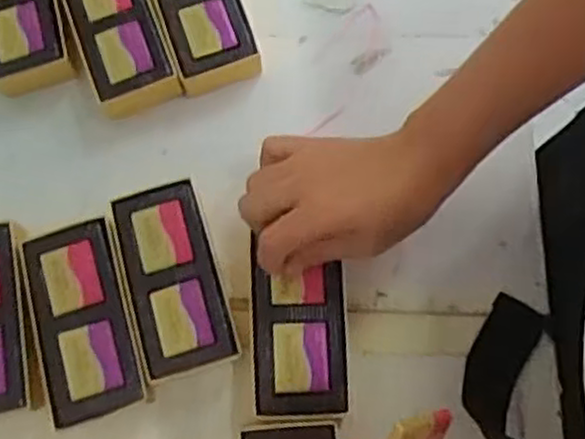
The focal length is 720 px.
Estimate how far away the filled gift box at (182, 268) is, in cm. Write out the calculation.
Edge pixels: (146, 190), (195, 368)
Actual size: about 11.5 cm
Apparent size = sqrt((195 - 146)^2 + (368 - 190)^2) = 185 px
Depth = focal length * actual size / apparent size = 720 * 11.5 / 185 = 44.8 cm
